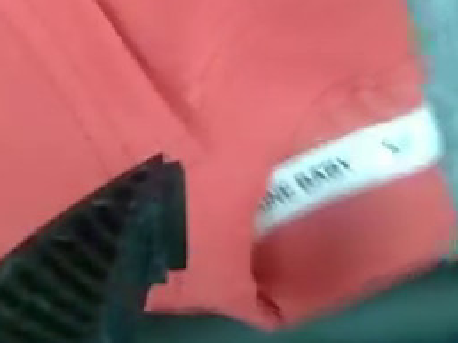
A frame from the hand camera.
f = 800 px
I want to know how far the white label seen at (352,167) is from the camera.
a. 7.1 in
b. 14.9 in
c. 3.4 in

a.

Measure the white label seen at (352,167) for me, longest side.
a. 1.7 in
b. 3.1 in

a.

